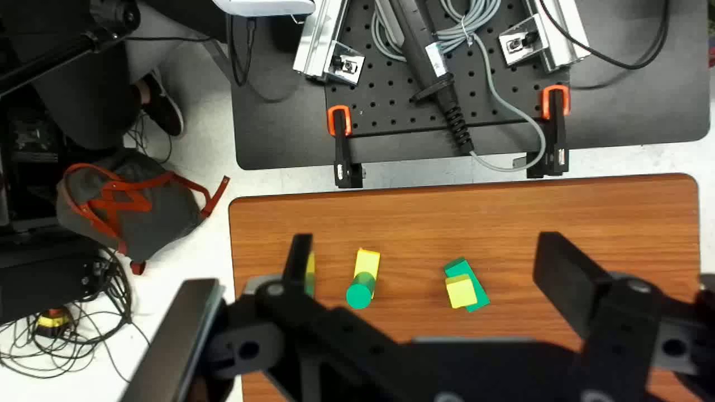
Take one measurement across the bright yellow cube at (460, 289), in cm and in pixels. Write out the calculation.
True span ≈ 3.7 cm
Edge pixels: (457, 275), (465, 306)
Span in the image = √((465 - 457)² + (306 - 275)²) = 32 px
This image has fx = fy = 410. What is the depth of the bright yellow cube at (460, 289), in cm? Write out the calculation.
Distance from the camera = focal length · true span / span in the image = 410 · 3.7 / 32 = 47.4 cm
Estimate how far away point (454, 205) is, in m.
0.536
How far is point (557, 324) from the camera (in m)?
0.525
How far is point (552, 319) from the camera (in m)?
0.525
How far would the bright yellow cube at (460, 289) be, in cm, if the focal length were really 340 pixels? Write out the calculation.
Distance from the camera = focal length · true span / span in the image = 340 · 3.7 / 32 = 39.3 cm
